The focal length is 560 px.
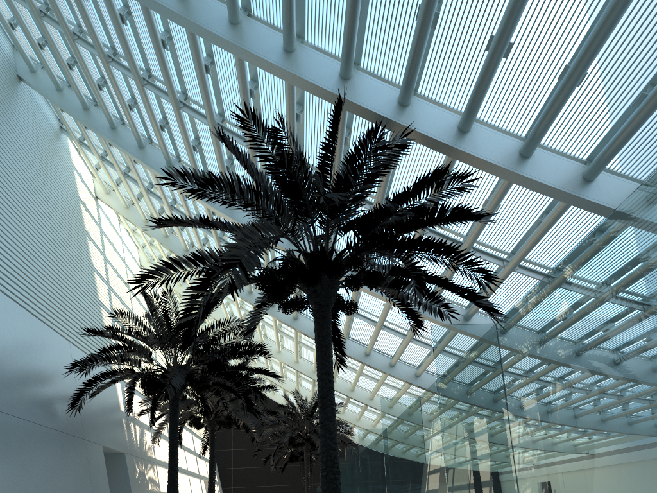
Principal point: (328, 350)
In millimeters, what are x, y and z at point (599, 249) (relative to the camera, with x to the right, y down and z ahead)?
(1364, -509, 2816)

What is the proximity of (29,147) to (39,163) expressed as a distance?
1.79ft

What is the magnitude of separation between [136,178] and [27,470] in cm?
1022

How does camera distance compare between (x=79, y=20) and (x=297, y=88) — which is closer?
(x=297, y=88)

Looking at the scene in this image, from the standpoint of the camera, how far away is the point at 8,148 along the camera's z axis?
13151mm

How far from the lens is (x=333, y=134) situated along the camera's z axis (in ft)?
24.7

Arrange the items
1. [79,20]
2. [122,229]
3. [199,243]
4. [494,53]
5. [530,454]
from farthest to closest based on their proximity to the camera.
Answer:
[122,229] → [199,243] → [79,20] → [494,53] → [530,454]

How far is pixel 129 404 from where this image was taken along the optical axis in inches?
444

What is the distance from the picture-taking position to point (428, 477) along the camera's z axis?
21.9 ft

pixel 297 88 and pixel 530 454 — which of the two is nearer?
pixel 530 454

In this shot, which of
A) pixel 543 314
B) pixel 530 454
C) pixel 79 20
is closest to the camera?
pixel 543 314

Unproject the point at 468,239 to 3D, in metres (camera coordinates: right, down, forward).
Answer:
(2.64, -2.11, 10.59)

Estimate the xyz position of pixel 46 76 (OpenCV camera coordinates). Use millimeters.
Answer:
(-7667, -7461, 15208)

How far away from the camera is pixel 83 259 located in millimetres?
17151

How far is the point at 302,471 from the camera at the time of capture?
3384 centimetres

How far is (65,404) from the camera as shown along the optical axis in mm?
12758

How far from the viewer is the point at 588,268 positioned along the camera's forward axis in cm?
293

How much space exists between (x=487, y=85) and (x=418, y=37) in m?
1.07

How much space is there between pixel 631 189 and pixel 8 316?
11079 mm

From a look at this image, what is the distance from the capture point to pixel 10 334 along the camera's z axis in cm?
1079

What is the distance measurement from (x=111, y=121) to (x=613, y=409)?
15116 mm

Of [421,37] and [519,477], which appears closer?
[519,477]

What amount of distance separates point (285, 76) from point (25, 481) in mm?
8135
